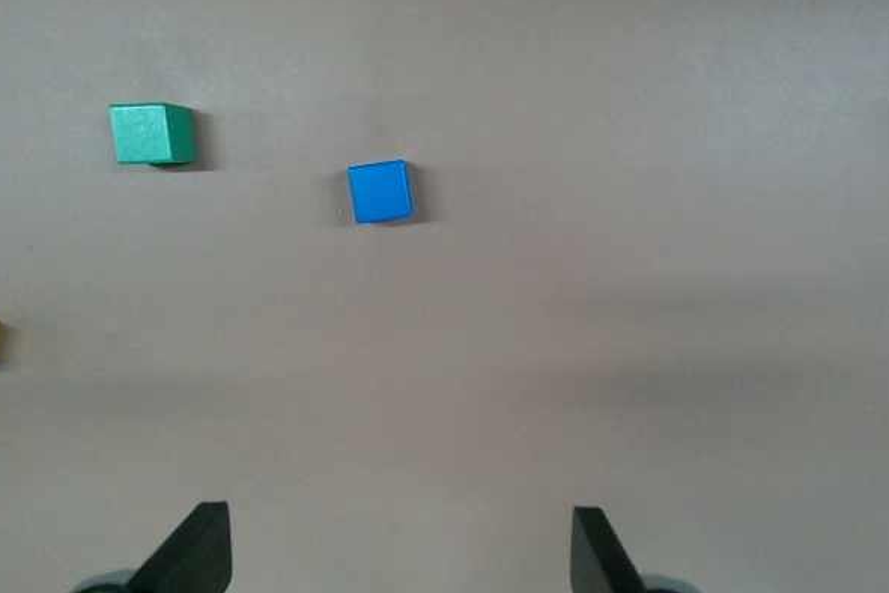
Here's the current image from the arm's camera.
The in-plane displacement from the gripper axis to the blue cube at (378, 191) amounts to 1.8 in left and 4.7 in up.
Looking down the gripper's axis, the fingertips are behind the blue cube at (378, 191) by 14.1 in.
